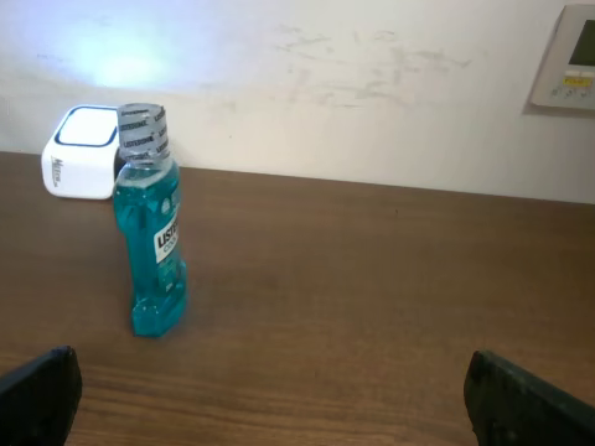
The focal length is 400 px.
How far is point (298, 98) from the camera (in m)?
0.581
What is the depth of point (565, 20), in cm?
51.4
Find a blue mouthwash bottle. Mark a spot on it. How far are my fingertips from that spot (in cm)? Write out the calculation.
Where the fingertips would meet: pixel (270, 369), depth ≈ 9.5 cm
Blue mouthwash bottle: pixel (146, 196), depth ≈ 26.5 cm
Ahead = object depth - fingertip depth = 26.5 - 9.5 = 17.0 cm
Right of the fingertips ≈ -8.2 cm
Down from the fingertips ≈ -5.1 cm
Total distance = √(ahead² + right² + down²) = √(17.0² + (-8.2)² + (-5.1)²) = 19.6 cm
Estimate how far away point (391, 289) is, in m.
0.404
